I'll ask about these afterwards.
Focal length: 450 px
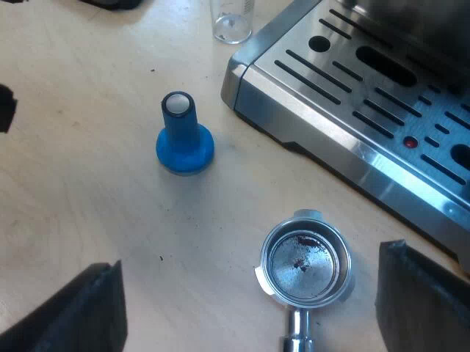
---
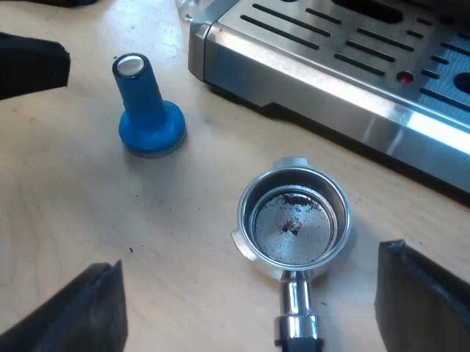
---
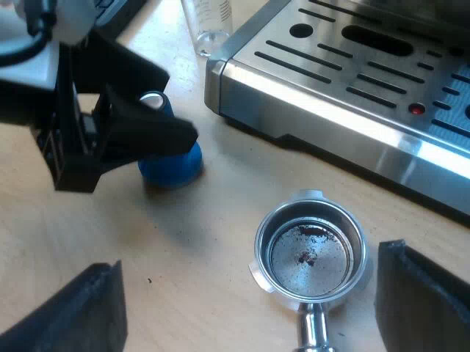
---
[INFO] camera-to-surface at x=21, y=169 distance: 37.8cm
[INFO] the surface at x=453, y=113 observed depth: 29.3cm
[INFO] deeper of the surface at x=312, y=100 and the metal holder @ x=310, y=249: The surface at x=312, y=100
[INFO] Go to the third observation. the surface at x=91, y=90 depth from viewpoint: 32.0cm
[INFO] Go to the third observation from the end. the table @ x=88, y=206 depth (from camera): 37.5cm
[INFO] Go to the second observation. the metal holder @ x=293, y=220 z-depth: 25.4cm
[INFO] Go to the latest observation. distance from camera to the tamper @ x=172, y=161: 33.3cm
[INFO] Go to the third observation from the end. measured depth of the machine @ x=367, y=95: 36.3cm
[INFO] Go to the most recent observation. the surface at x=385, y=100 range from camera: 30.7cm
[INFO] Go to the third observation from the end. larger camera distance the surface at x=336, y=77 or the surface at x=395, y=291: The surface at x=336, y=77
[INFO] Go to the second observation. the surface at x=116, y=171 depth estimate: 33.7cm
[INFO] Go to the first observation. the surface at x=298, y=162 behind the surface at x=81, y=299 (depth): 31.5cm
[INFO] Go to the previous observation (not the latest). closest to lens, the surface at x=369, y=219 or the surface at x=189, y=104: The surface at x=369, y=219
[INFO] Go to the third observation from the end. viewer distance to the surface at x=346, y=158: 35.1cm
